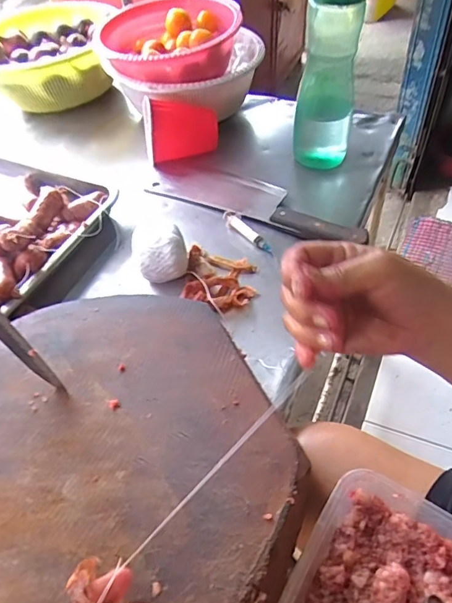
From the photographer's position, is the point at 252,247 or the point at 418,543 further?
the point at 252,247

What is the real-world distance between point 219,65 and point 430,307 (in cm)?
61.0

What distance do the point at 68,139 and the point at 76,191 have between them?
332 millimetres

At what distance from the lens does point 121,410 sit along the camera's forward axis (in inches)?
15.34

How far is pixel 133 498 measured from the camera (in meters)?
0.339

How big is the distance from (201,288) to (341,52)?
39.9 cm

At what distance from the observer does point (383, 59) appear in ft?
7.869

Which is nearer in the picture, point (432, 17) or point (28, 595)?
point (28, 595)

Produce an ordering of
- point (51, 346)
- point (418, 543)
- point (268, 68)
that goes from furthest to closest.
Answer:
point (268, 68) → point (51, 346) → point (418, 543)

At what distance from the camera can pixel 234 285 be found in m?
0.585

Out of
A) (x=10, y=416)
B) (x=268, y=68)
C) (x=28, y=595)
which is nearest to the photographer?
(x=28, y=595)

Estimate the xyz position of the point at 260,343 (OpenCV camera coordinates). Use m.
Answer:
(0.040, 0.050, 0.531)

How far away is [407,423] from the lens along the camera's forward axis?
1110mm

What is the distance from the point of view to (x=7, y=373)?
0.432 metres

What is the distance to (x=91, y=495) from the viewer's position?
344 millimetres

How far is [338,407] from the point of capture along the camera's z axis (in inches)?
47.37

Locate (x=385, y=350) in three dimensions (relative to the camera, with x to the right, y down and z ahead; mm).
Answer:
(116, 36, 325)

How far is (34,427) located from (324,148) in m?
0.600

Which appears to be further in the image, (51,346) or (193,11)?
(193,11)

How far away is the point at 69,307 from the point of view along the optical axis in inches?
18.84

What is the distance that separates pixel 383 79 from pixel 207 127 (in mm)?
1939

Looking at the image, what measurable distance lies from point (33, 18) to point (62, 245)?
62.6 centimetres

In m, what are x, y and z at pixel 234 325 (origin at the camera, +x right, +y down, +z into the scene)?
(0.011, 0.029, 0.552)
